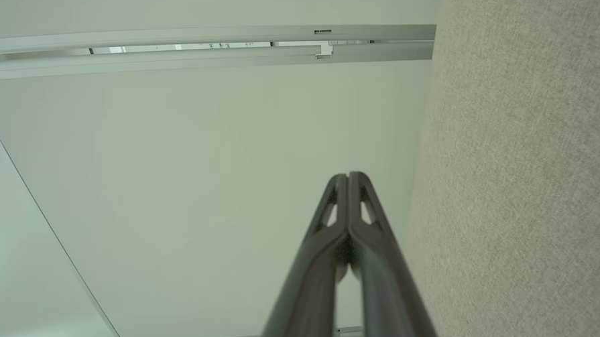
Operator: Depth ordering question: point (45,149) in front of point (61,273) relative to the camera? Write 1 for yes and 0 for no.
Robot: 1
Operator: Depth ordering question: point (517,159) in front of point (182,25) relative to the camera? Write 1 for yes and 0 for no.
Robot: 1
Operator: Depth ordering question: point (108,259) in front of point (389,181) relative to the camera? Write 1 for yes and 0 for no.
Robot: 0
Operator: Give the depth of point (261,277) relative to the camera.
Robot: Approximately 40.2 inches.
